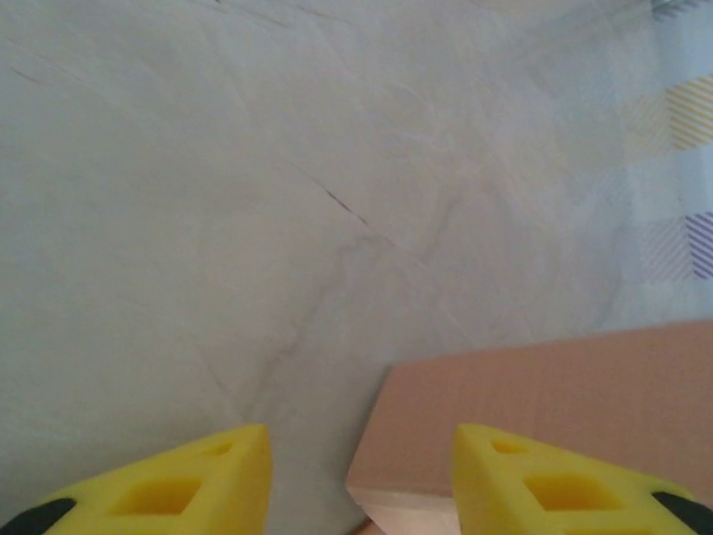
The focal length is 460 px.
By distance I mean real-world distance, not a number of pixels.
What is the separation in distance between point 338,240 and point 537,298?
0.135m

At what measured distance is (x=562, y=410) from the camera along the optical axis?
0.104 m

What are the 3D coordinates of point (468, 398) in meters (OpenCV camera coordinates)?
(0.029, 0.034, 0.120)

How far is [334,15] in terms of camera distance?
5.78 inches

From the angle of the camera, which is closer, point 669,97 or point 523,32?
point 523,32

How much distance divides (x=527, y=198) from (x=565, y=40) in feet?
0.492

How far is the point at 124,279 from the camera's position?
0.301 ft

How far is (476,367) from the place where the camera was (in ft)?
0.420

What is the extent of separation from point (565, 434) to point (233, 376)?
0.075m

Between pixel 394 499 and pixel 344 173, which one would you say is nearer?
pixel 394 499

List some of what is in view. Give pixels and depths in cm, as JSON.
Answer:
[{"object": "paper box", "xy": [541, 384], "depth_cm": 11.3}]

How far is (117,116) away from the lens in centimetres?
9.5

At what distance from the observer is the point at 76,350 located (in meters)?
0.084

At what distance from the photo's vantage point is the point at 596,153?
0.331 metres

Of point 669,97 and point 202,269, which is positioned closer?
point 202,269

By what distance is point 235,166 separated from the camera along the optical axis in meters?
0.114

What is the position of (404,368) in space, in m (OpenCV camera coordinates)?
(0.015, 0.031, 0.141)

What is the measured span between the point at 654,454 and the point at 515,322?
0.405ft
